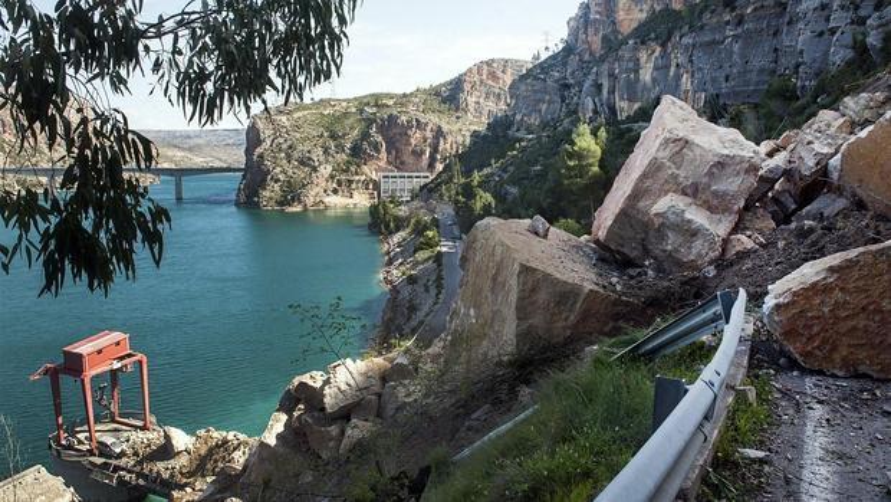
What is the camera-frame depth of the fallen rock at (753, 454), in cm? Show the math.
Edges: (737, 452), (769, 456)
Physical span across the view ≈ 14.4 cm
Span in the image = √((769 − 737)² + (456 − 452)²) = 32 px
Focal length ≈ 640 px
Depth = focal length × physical span ÷ span in the image = 640 × 14.4 ÷ 32 = 288.0 cm
